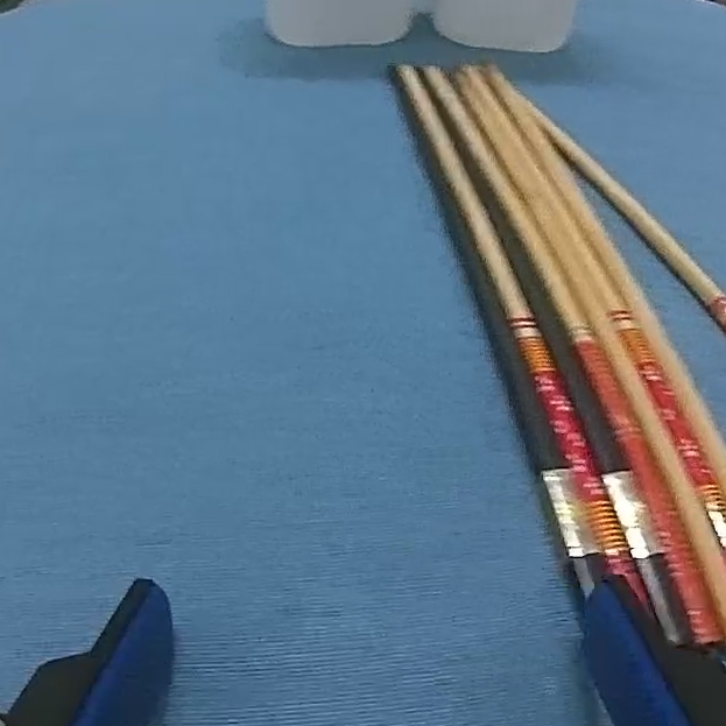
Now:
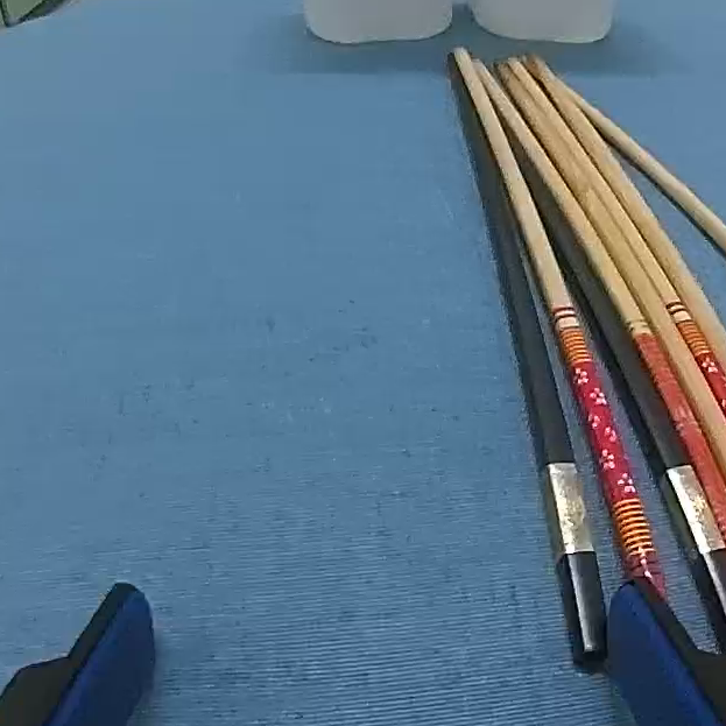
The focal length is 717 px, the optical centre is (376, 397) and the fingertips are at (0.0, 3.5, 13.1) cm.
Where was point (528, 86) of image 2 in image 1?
[483, 94]
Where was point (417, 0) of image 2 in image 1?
[377, 5]
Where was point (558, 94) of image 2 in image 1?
[512, 103]
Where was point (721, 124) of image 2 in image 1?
[675, 136]
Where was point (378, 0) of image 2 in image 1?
[338, 4]
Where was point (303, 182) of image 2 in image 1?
[259, 186]
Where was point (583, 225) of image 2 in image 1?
[530, 233]
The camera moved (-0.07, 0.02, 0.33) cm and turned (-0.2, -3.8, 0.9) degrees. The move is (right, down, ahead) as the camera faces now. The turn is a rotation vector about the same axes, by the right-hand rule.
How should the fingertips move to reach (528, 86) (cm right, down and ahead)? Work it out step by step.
Match in image 1: (483, 94)
Lens distortion: too large to triangulate
Depth ≈ 24.2 cm
Right of the camera ≈ 5.6 cm
Down from the camera ≈ -11.4 cm
Offset = (right, down, depth) - fingertips = (5.6, -11.4, 24.2) - (0.0, 3.5, 13.1) = (5.6, -14.9, 11.1) cm
If I closed now, would that point be between the fingertips? no
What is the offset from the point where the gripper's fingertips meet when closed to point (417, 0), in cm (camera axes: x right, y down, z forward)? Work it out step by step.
Match in image 1: (377, 5)
Lens distortion: too large to triangulate
Depth ≈ 26.8 cm
Right of the camera ≈ 1.7 cm
Down from the camera ≈ -16.7 cm
Offset = (right, down, depth) - fingertips = (1.7, -16.7, 26.8) - (0.0, 3.5, 13.1) = (1.7, -20.2, 13.7) cm
If I closed now, would that point be between the fingertips? no
